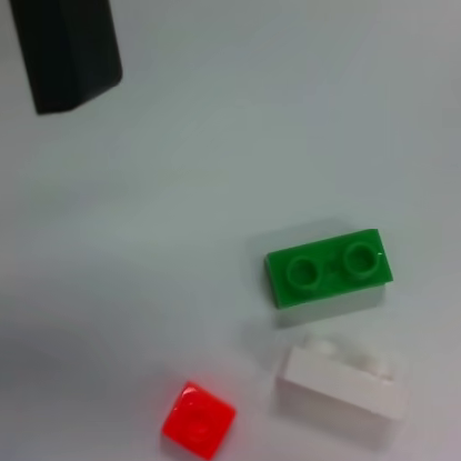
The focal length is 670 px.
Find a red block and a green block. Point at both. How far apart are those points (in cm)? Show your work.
Red block: at (198, 422), depth ≈ 18.3 cm
Green block: at (347, 263), depth ≈ 18.5 cm
Gap in the image plane ≈ 5.9 cm
Depth gap = 18.5 - 18.3 = 0.2 cm
Distance = sqrt(gap in the image plane^2 + depth gap^2) = sqrt(5.9^2 + 0.2^2) = 5.9 cm
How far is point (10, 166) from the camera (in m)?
0.207
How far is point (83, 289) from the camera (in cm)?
20.0
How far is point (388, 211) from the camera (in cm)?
19.8
